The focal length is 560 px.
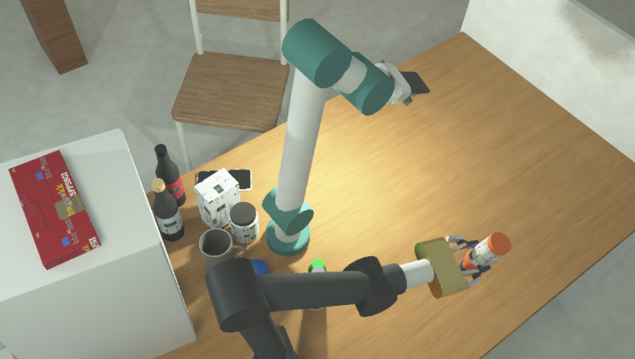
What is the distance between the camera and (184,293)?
1427 mm

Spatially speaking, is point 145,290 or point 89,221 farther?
point 145,290

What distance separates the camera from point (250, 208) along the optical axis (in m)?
1.46

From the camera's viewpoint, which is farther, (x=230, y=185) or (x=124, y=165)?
(x=230, y=185)

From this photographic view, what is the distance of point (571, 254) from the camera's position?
5.063ft

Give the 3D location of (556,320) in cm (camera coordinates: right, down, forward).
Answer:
(98.6, 58.5, 232.0)

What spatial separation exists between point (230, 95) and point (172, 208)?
3.442 ft

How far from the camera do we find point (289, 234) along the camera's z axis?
1.40 metres

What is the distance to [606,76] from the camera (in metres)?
1.69

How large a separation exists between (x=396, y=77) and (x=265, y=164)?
1.880ft

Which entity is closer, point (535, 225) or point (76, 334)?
point (76, 334)

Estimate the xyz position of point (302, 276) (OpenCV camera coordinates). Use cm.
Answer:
(-2.7, 17.5, 100.7)

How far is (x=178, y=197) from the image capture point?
1544 mm

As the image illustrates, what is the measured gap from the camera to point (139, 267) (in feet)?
3.28

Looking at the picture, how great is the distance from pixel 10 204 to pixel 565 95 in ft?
5.36

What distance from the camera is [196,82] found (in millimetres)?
2399

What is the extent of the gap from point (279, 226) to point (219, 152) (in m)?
1.44

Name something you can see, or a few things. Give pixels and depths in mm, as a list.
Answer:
- box (53,209): 978 mm
- mug (218,246): 1500 mm
- bottle (486,252): 1200 mm
